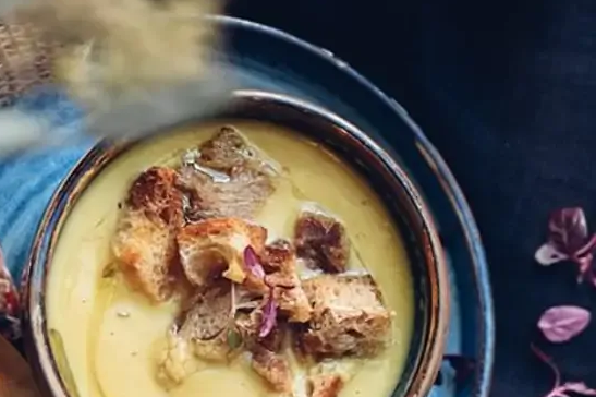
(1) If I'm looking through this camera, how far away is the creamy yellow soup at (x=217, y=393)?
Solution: approx. 28.7in
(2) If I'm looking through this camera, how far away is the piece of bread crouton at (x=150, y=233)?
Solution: approx. 28.5in
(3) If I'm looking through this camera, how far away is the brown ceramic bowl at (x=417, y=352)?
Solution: approx. 29.0in
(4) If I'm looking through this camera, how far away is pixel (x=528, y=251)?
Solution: approx. 32.2in
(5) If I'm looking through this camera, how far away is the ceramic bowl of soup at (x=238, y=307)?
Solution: approx. 28.4in
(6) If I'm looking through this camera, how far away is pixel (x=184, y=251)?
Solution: approx. 28.4in
